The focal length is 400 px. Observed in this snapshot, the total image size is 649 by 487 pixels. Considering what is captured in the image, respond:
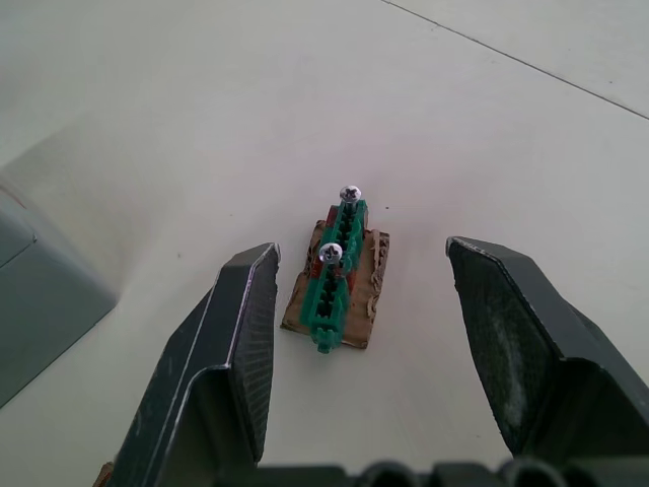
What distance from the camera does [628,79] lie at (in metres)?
0.170

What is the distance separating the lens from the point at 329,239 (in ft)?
0.414

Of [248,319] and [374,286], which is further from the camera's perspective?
[374,286]

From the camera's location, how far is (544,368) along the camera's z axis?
61 millimetres

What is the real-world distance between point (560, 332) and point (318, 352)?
2.95 inches

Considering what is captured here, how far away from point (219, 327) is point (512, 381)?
0.051 metres

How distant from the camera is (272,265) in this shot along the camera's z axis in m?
0.104

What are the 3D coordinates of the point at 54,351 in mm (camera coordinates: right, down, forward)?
(-87, 36, 127)

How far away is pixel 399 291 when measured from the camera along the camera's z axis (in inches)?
5.14

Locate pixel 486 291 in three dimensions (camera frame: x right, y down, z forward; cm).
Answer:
(3.2, 1.0, 7.9)

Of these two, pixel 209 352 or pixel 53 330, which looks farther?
pixel 53 330

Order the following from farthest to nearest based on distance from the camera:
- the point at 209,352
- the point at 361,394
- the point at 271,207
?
the point at 271,207 > the point at 361,394 > the point at 209,352

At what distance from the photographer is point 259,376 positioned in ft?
0.236

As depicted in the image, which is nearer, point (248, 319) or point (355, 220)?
point (248, 319)

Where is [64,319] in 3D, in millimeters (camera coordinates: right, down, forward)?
(-81, 25, 123)

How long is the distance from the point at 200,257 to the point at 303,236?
0.125ft

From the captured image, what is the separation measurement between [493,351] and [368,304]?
5.1cm

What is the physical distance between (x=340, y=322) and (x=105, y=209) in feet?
0.358

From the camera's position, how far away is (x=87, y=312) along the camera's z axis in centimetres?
12.8

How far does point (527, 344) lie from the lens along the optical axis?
6.4 cm

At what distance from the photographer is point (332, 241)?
124 millimetres

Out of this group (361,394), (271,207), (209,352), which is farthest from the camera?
(271,207)

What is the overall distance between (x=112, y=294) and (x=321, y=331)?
7.7 cm
